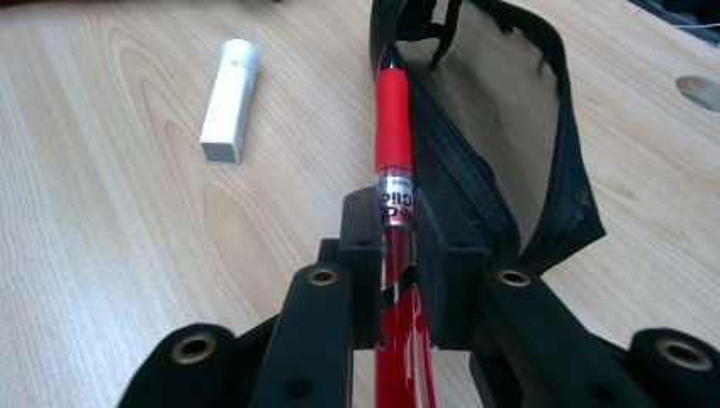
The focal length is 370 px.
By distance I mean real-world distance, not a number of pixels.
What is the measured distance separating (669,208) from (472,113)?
0.461 feet

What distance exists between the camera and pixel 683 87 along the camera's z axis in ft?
1.067

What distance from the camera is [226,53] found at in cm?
24.2

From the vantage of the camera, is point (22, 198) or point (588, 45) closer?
point (22, 198)

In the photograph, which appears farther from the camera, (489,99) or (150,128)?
(489,99)

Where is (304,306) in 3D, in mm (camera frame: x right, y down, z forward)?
(-10, 18, 64)

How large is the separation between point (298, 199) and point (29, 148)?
15.9 cm

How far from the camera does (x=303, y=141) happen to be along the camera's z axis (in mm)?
237

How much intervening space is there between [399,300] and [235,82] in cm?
18.7

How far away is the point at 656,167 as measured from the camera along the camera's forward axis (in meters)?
0.257

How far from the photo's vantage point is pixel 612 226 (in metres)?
0.223

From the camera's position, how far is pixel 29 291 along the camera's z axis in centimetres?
16.8

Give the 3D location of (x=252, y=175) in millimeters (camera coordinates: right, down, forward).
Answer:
(-63, -16, 218)

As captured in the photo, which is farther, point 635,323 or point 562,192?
point 635,323

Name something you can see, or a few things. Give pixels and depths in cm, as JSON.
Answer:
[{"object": "red pen", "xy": [391, 128], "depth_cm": 15.1}, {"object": "open black pencil case", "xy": [510, 128], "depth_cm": 26.5}]

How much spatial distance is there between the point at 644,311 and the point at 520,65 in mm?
150

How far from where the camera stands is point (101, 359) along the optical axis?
156 millimetres

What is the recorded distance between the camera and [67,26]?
27.9cm
